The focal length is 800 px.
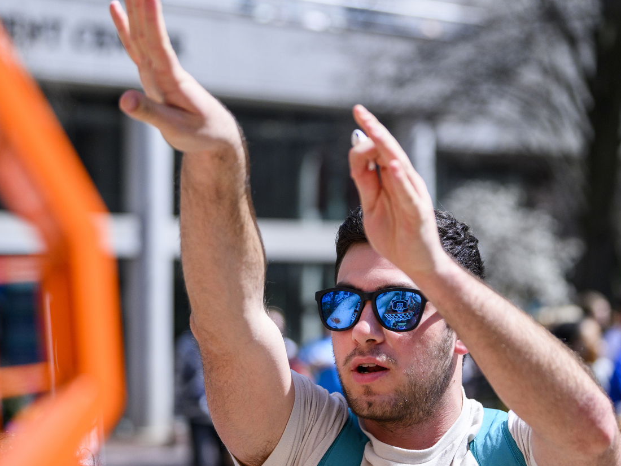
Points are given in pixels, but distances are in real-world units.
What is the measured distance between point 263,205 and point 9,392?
11.2m

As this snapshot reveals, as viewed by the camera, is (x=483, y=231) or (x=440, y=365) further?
(x=483, y=231)

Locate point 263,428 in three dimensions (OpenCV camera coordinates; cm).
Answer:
(-10, 43, 174)

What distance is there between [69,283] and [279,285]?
12706 mm

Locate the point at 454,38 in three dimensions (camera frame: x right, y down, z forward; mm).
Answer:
(2027, -2738, 11225)

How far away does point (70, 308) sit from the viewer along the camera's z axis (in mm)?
984

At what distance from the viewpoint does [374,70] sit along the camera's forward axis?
11.8m

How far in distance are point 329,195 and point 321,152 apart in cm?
77

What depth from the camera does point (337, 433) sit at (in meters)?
1.83

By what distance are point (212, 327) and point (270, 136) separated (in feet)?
39.2

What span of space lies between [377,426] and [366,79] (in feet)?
34.3

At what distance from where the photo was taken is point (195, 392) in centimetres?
623

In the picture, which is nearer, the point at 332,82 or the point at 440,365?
the point at 440,365

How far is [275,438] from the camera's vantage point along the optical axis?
1763 mm

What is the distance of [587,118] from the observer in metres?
10.8

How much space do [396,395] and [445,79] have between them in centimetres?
978

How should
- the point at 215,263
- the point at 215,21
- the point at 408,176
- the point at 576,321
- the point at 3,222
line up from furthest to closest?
the point at 215,21 → the point at 3,222 → the point at 576,321 → the point at 215,263 → the point at 408,176

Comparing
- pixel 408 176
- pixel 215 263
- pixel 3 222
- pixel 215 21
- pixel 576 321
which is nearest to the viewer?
pixel 408 176

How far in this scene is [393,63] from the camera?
1192cm

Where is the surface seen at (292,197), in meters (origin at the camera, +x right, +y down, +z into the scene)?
(-0.31, -0.62, 13.79)

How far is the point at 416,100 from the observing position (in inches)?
433

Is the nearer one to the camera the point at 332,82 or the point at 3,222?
the point at 3,222

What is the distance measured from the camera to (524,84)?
11336 millimetres
